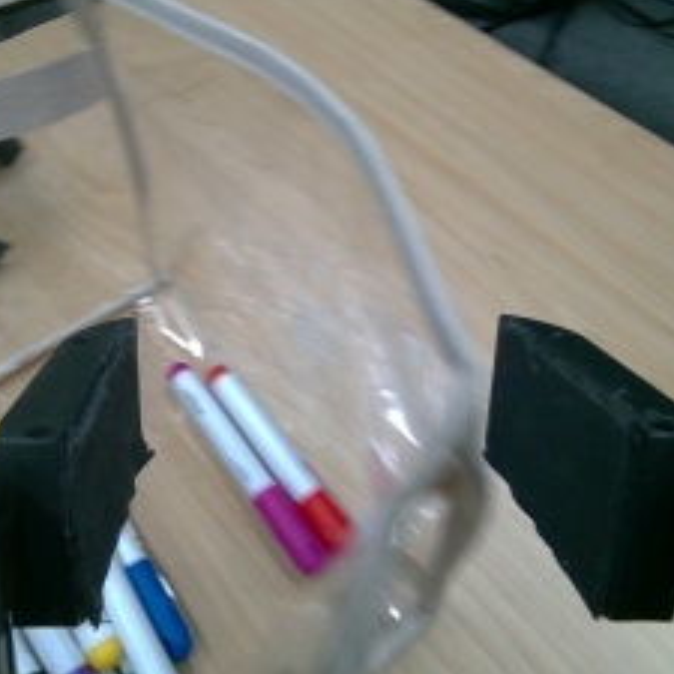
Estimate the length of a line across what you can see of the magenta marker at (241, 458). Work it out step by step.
Physical size ≈ 13.3 cm
Opposite edges: (176, 363), (319, 570)
Size in pixels = √((319 − 176)² + (570 − 363)²) = 252 px
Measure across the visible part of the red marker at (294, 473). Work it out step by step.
Physical size ≈ 11.7 cm
Opposite edges: (215, 366), (346, 544)
Size in pixels = √((346 − 215)² + (544 − 366)²) = 221 px
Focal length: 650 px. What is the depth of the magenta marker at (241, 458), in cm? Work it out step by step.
Depth = focal length × physical size ÷ size in pixels = 650 × 13.3 ÷ 252 = 34.3 cm
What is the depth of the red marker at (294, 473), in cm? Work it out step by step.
Depth = focal length × physical size ÷ size in pixels = 650 × 11.7 ÷ 221 = 34.4 cm
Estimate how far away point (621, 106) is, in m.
1.517
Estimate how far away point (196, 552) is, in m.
0.320
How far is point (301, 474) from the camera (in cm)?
32.5
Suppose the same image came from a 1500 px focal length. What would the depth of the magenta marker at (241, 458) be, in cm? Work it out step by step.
Depth = focal length × physical size ÷ size in pixels = 1500 × 13.3 ÷ 252 = 79.2 cm
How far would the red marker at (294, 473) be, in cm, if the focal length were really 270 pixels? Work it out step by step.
Depth = focal length × physical size ÷ size in pixels = 270 × 11.7 ÷ 221 = 14.3 cm
